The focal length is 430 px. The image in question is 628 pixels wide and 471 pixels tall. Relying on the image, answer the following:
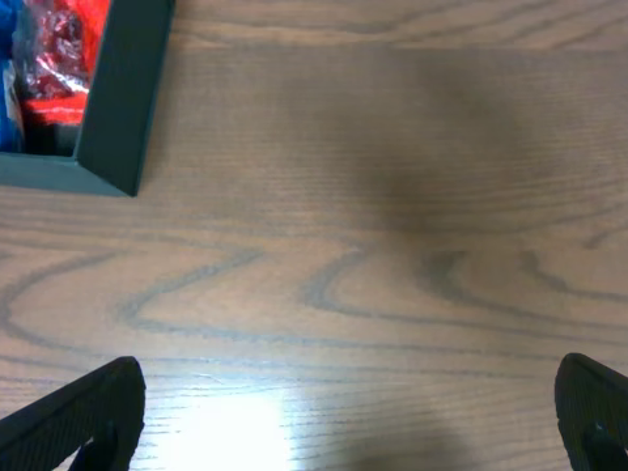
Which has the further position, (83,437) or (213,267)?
(213,267)

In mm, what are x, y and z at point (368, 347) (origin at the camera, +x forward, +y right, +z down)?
(315, 41, 83)

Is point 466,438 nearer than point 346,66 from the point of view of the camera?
Yes

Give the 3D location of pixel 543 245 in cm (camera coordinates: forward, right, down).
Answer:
(32.5, 18.3, 0.8)

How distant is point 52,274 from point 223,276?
12.9 cm

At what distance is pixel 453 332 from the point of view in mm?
315

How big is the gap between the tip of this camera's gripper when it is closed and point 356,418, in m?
0.23

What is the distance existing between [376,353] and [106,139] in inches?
9.53

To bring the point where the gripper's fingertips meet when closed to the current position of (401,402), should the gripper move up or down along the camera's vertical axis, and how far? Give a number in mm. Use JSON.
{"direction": "down", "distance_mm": 88}

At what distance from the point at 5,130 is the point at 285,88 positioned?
0.20 meters

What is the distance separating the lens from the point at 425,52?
0.36 meters

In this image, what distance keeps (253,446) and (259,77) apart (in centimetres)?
28.9

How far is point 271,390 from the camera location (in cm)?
31.2

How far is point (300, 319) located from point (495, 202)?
181 millimetres

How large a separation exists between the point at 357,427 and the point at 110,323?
0.649ft

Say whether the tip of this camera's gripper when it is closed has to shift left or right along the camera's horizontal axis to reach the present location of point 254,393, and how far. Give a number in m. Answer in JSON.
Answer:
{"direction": "left", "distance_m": 0.049}

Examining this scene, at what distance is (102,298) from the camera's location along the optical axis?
330mm

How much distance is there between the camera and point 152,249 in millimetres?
336

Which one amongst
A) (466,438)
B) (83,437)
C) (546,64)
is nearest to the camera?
(83,437)

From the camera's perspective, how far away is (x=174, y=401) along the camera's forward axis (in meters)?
0.31

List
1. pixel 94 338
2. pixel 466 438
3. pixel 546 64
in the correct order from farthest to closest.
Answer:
pixel 546 64, pixel 94 338, pixel 466 438

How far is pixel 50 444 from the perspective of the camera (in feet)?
0.23

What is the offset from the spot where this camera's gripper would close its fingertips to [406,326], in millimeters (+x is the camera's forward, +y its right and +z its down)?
(222, 64, 34)

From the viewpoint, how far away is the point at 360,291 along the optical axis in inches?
12.74

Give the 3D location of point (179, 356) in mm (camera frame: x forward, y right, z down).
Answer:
(319, -98, 89)

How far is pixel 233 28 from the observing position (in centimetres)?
37.2

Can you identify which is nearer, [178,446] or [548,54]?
[178,446]
